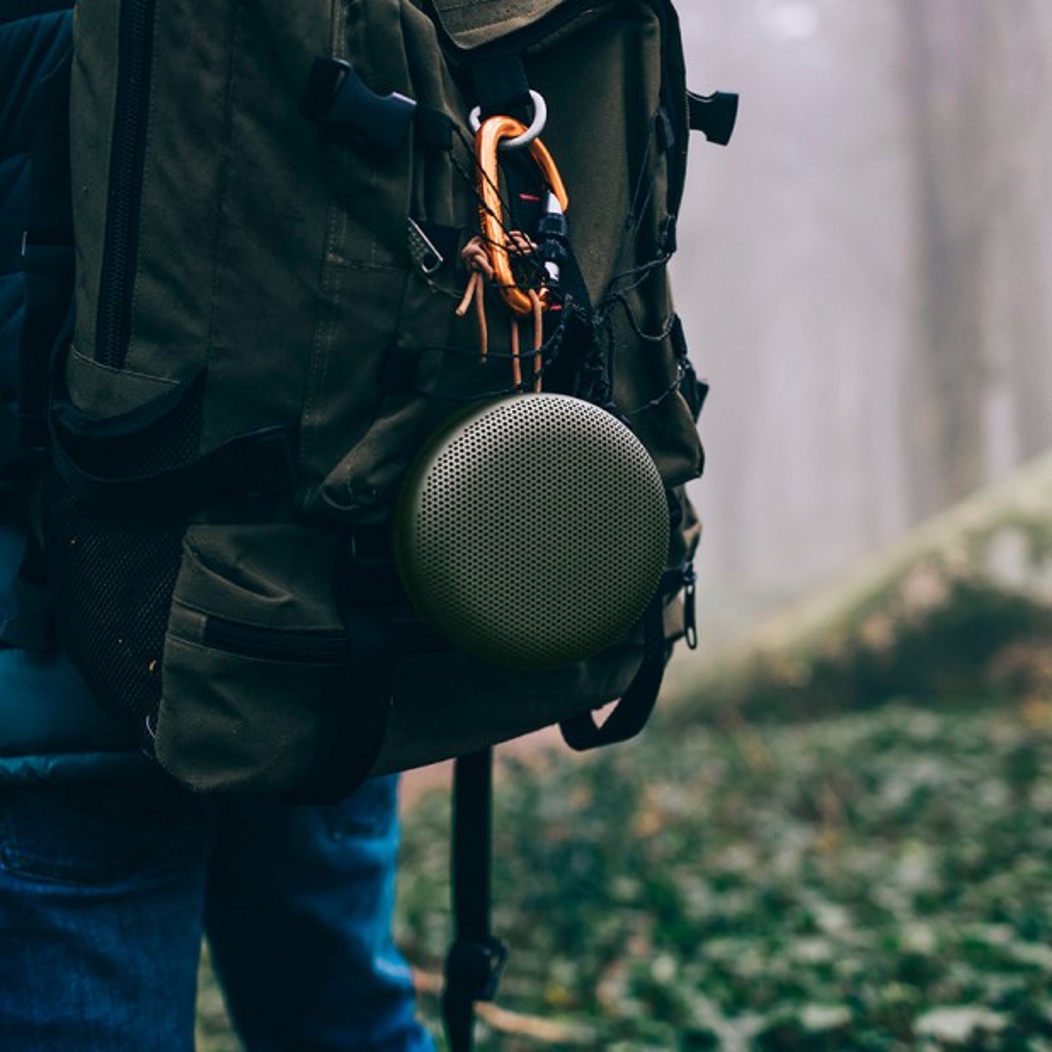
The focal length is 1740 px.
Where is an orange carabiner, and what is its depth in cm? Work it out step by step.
Position in the image: (494, 206)
Edge pixels: (504, 116), (513, 310)
Size in the image = sqrt((513 - 504)**2 + (310 - 116)**2) = 194 px
True size ~ 9.9 cm
Depth = focal length * true size / size in the image = 1740 * 9.9 / 194 = 88.8 cm
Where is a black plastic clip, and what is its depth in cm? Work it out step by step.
Position in the image: (356, 104)
Edge pixels: (307, 79), (407, 133)
Size in the image = sqrt((407 - 307)**2 + (133 - 79)**2) = 114 px
True size ~ 5.4 cm
Depth = focal length * true size / size in the image = 1740 * 5.4 / 114 = 82.4 cm
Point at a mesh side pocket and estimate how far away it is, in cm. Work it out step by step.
Position in the image: (116, 555)
Edge pixels: (113, 712), (123, 433)
Size in the image = sqrt((123 - 113)**2 + (712 - 433)**2) = 279 px
True size ~ 14.3 cm
Depth = focal length * true size / size in the image = 1740 * 14.3 / 279 = 89.2 cm
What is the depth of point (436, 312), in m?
0.87
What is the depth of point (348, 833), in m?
1.09
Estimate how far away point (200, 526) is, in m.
0.87
